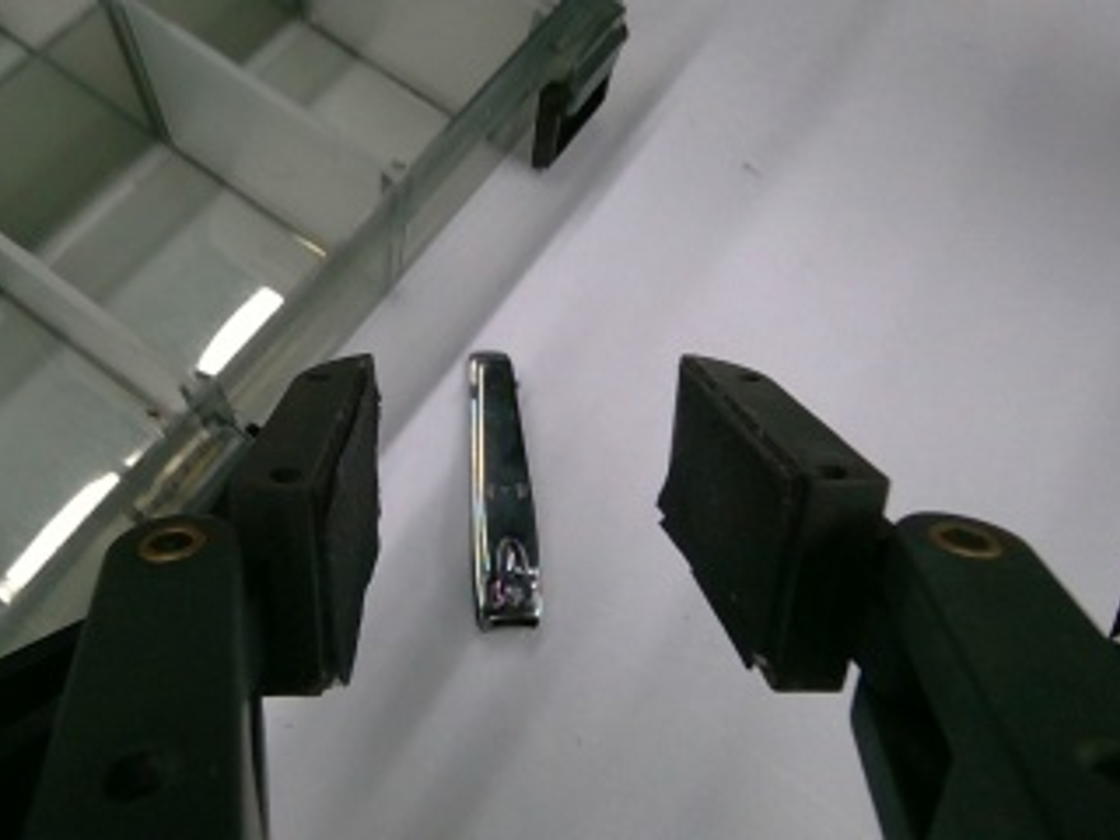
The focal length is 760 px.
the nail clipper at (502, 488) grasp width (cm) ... 1
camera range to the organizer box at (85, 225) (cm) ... 16
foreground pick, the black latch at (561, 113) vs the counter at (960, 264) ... black latch
